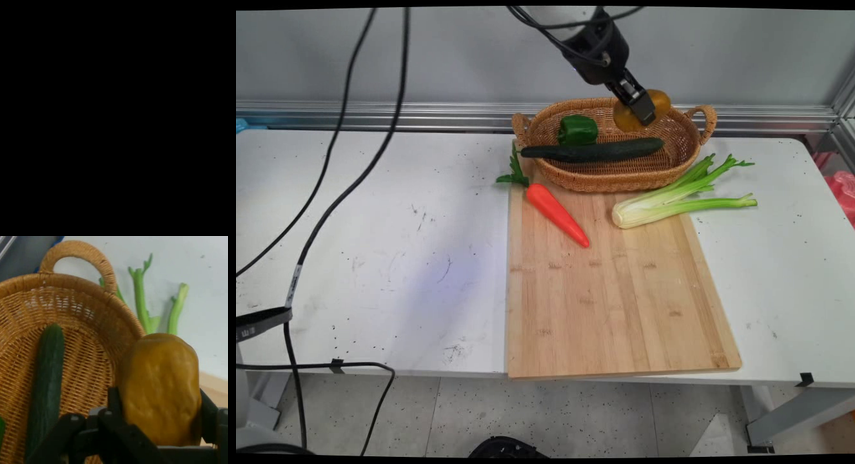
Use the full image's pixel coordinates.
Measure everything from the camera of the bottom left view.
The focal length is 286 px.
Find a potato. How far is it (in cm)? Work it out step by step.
Pixel: (160, 388)
Endpoints: (119, 393), (199, 387)
Size in pixels = sqrt((199 - 119)^2 + (393 - 387)^2) = 80 px
Physical size ≈ 4.2 cm
Distance from the camera = focal length * physical size / size in pixels = 286 * 4.2 / 80 = 15.0 cm
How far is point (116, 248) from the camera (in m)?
0.51
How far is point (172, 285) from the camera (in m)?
0.49
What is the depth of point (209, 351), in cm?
44.6
